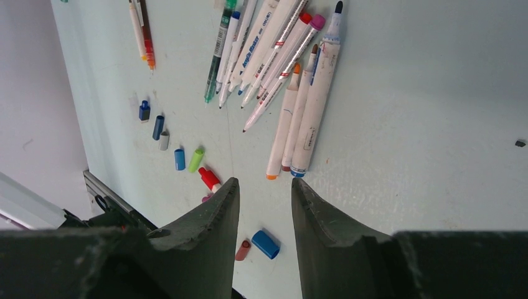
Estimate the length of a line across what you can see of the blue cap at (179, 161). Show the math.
Actual span ≈ 3.1 cm
Opposite edges: (178, 149), (180, 170)
Apparent span = √((180 − 178)² + (170 − 149)²) = 21 px
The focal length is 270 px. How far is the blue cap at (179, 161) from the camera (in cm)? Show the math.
Depth = focal length × actual span / apparent span = 270 × 3.1 / 21 = 39.9 cm
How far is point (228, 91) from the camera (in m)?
0.284
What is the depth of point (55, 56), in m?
0.748
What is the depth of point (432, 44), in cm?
15.7
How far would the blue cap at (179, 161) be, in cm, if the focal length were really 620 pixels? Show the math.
Depth = focal length × actual span / apparent span = 620 × 3.1 / 21 = 91.5 cm
